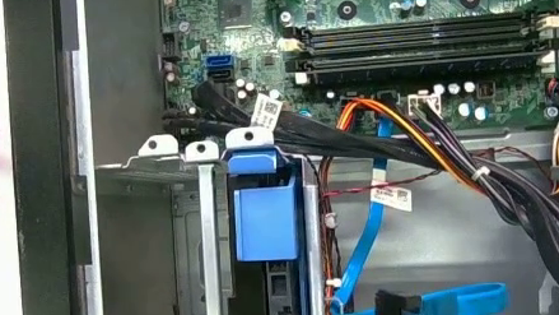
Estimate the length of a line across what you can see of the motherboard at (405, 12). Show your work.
Physical size ~ 24.2 cm
Edge pixels: (162, 12), (555, 12)
Apparent size = 555 - 162 = 393 px
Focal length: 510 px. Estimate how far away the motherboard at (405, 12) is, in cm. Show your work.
Distance from the camera = focal length * physical size / apparent size = 510 * 24.2 / 393 = 31.4 cm
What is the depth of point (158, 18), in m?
0.319
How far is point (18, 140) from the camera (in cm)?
17.6
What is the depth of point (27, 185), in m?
0.175
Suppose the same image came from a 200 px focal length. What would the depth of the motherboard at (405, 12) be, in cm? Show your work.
Distance from the camera = focal length * physical size / apparent size = 200 * 24.2 / 393 = 12.3 cm
